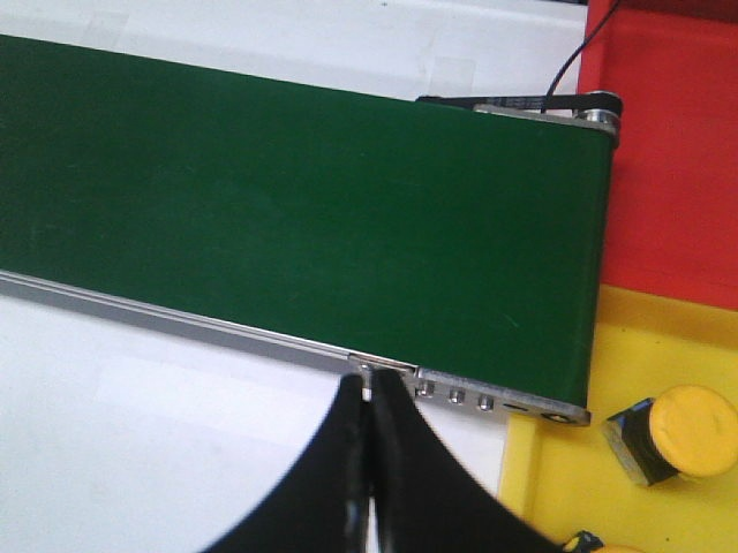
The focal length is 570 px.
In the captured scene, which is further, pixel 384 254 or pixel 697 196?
pixel 697 196

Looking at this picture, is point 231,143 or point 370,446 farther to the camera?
point 231,143

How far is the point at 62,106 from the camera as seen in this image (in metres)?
0.340

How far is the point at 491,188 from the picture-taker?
301 mm

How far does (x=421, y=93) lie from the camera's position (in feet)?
1.351

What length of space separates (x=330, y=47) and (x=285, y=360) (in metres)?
0.240

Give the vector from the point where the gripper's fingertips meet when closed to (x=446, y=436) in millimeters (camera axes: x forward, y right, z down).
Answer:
(205, 43, 66)

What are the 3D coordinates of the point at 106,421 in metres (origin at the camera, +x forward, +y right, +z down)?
(0.336, -0.152, 0.093)

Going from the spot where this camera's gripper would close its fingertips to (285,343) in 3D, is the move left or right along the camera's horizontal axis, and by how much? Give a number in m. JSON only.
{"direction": "left", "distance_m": 0.042}

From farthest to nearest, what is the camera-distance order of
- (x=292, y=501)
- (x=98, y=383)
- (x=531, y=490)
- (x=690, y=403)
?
(x=98, y=383), (x=531, y=490), (x=690, y=403), (x=292, y=501)

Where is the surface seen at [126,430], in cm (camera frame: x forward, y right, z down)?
(33.3, -13.9, 9.7)

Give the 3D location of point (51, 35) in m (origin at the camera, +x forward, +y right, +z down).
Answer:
(0.458, -0.251, -0.183)

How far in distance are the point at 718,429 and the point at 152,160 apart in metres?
0.308

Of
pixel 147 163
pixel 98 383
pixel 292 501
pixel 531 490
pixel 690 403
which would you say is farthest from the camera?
pixel 98 383

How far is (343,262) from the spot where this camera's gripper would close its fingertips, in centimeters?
17.8

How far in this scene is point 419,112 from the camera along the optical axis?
321mm

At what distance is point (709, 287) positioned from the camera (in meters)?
0.309

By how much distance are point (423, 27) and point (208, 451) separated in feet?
1.099

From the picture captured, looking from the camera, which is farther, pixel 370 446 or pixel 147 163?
pixel 147 163

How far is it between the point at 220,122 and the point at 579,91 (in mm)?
226

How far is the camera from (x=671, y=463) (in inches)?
9.49

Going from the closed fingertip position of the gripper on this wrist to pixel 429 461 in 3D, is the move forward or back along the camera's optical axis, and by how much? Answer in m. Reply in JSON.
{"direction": "back", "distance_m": 0.036}

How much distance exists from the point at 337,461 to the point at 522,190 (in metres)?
0.244

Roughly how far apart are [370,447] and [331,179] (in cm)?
23.2

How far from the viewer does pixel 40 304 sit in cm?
36.8

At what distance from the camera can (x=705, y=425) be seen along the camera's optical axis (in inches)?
9.54

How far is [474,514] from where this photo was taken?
67 mm
